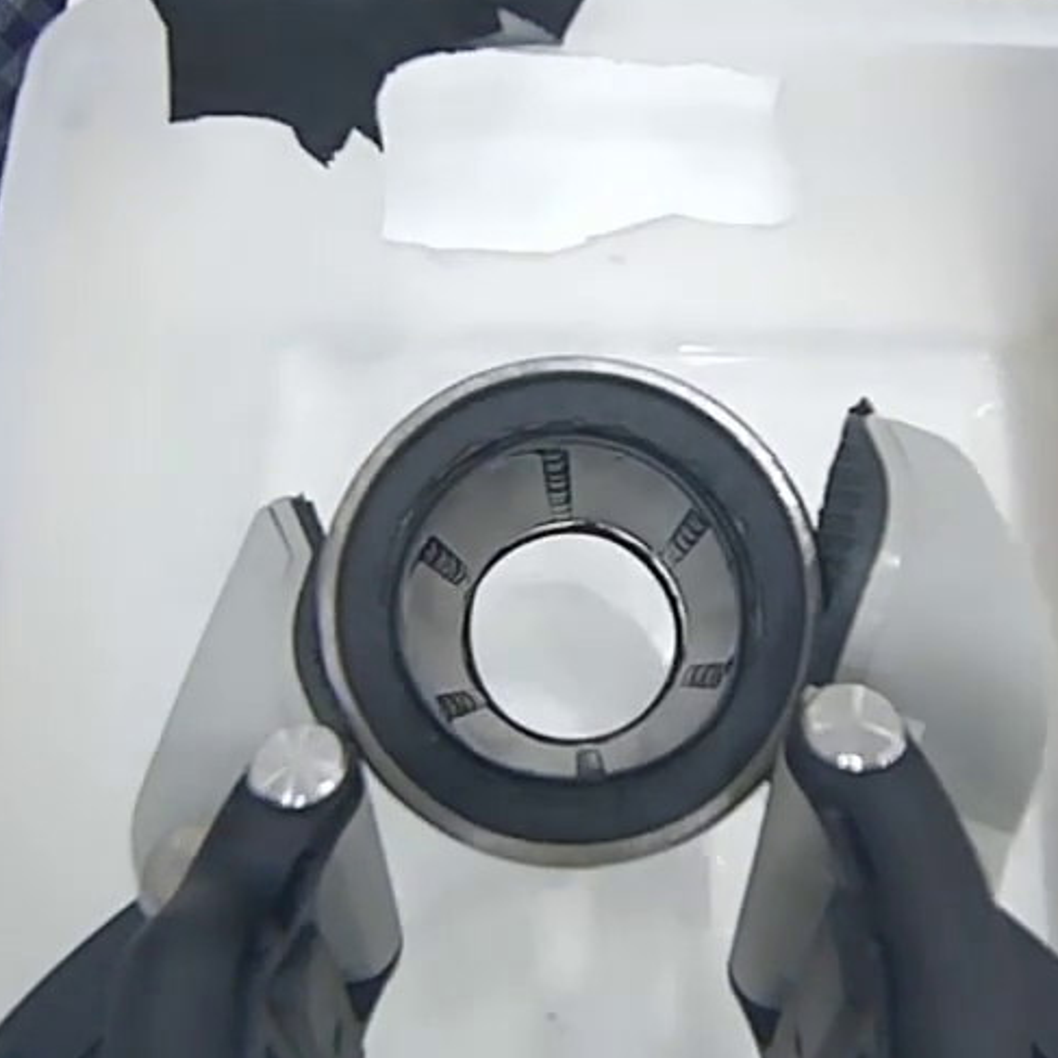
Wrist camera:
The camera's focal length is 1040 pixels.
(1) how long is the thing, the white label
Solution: End to end, the white label spans about 6.9cm.
